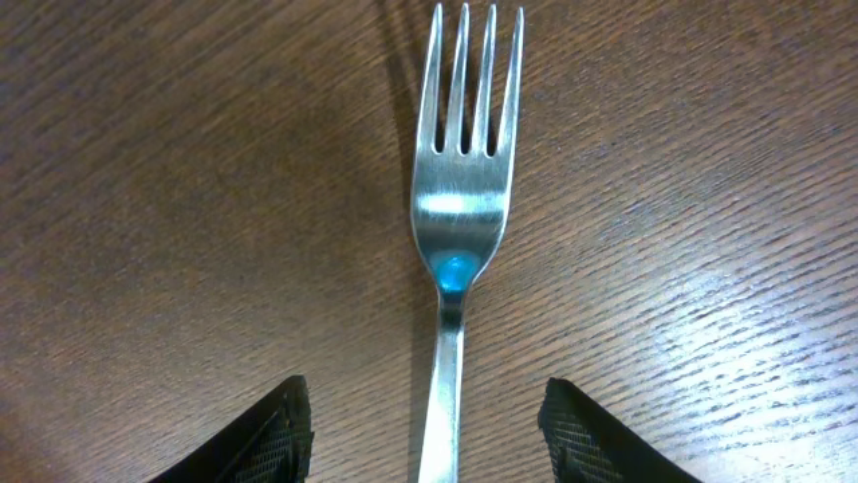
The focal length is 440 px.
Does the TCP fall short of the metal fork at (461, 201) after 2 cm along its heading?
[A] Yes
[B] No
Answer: A
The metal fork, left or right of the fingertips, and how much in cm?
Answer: 1.0 cm to the right
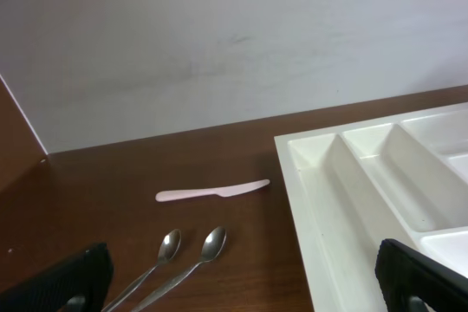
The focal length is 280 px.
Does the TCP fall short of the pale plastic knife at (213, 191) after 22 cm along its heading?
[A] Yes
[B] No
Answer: A
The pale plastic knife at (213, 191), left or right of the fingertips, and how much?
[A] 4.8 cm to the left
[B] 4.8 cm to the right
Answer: A
